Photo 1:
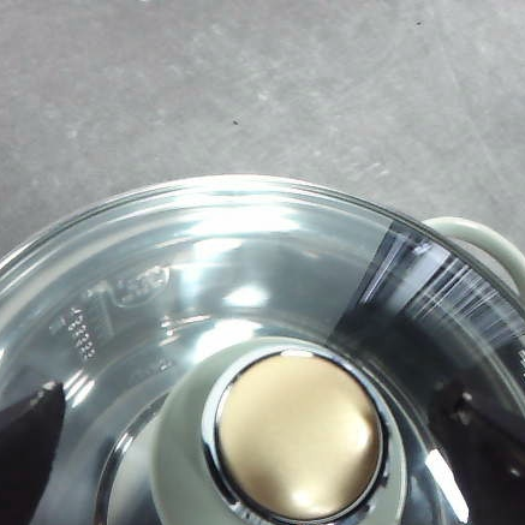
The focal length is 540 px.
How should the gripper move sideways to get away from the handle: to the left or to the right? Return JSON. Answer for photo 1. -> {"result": "left"}
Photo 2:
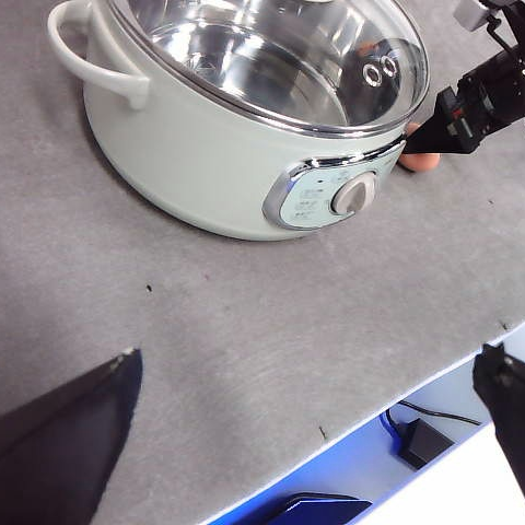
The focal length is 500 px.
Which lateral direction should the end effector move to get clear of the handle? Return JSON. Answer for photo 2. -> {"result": "right"}
